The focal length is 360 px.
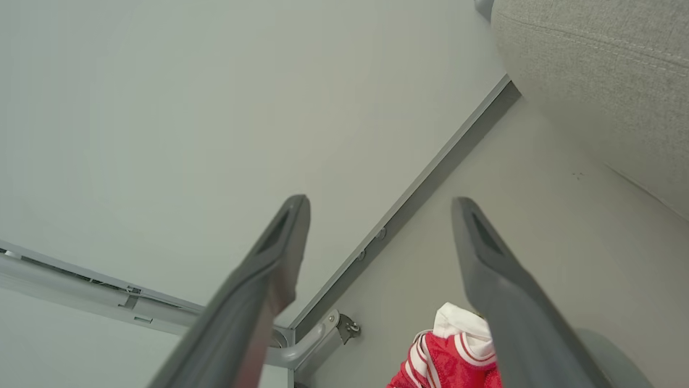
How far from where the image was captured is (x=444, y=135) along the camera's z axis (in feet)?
2.619

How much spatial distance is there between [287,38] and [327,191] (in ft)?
1.116

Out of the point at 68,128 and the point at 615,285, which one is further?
the point at 68,128

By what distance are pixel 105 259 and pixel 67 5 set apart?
57.0 centimetres

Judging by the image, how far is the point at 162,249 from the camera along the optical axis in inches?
35.22

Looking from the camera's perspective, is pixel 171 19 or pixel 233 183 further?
pixel 233 183

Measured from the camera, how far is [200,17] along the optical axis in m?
0.641

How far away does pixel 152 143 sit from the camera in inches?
29.56

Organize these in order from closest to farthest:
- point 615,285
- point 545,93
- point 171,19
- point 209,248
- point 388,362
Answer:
point 545,93, point 615,285, point 171,19, point 388,362, point 209,248

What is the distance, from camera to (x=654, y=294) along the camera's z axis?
0.411 metres

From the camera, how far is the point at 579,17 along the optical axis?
267 mm

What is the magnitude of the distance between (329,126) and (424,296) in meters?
0.430

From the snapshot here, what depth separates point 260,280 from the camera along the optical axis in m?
0.081

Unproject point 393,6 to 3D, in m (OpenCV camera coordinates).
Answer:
(0.092, -0.349, 0.656)

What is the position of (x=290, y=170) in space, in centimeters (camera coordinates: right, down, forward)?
(-12.2, -5.5, 81.2)

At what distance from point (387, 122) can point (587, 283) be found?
48.4cm

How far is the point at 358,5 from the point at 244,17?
20.7cm

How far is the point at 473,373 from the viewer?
0.446 meters

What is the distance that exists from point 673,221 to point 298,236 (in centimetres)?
56.0

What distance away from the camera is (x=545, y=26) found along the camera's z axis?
308 mm

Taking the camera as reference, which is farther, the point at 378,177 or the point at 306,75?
the point at 378,177

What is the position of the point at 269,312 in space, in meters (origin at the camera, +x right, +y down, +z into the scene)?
(-0.017, 0.027, 0.082)

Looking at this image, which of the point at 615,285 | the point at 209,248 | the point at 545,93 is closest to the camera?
the point at 545,93
